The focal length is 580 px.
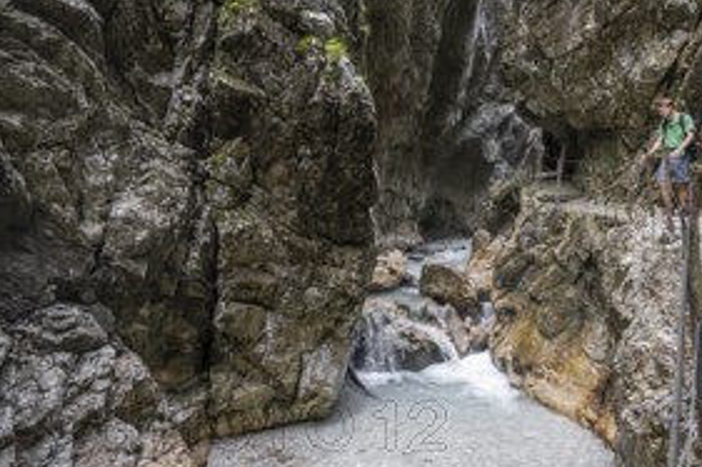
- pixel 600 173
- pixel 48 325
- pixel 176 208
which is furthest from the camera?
pixel 600 173

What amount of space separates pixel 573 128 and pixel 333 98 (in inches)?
412

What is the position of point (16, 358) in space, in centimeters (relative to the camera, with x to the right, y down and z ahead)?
(-533, 202, 901)

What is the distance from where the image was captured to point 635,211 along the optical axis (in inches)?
563

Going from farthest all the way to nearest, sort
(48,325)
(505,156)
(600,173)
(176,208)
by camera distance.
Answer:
1. (505,156)
2. (600,173)
3. (176,208)
4. (48,325)

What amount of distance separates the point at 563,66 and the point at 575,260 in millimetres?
6408

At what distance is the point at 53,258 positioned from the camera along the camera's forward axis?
9929mm

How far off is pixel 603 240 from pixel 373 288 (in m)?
12.1

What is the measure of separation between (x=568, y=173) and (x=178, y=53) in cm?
1368

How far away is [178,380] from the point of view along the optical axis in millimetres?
11977

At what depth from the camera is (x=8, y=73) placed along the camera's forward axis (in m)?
9.52

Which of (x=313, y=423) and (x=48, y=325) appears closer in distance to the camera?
(x=48, y=325)

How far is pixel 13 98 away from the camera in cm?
961

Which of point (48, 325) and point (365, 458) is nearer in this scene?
point (48, 325)

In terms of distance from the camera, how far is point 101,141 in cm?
1085

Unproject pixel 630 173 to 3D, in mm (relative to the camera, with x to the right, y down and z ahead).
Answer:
(7654, -1544, 16161)

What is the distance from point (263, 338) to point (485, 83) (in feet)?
101

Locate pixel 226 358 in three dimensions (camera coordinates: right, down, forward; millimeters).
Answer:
(-2764, 2805, 12508)

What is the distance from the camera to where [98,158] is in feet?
35.3

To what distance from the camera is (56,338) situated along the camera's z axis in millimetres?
9562

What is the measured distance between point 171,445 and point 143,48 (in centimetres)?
777

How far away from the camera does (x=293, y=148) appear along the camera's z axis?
1287 cm
